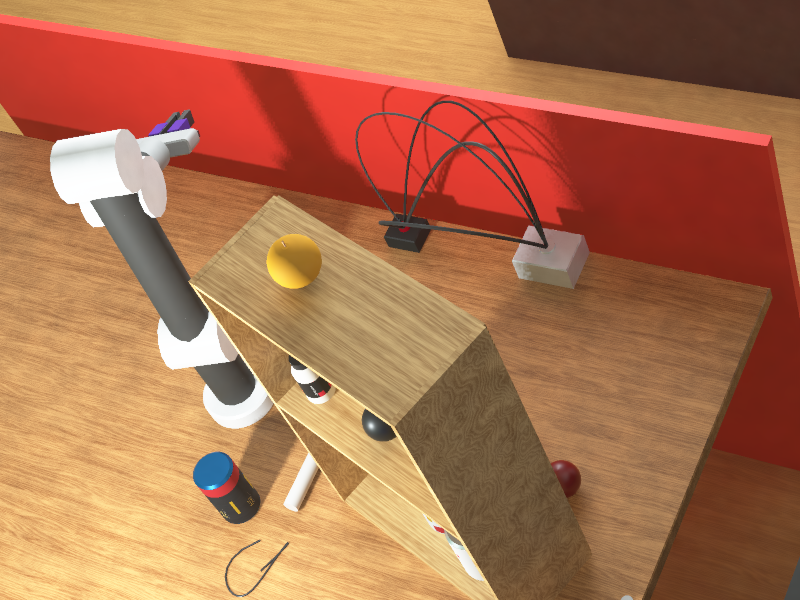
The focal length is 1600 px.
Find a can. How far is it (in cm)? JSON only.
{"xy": [226, 487], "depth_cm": 242.2}
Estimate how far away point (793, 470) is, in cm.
306.4
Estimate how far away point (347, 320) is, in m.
1.90
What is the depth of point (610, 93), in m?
3.75
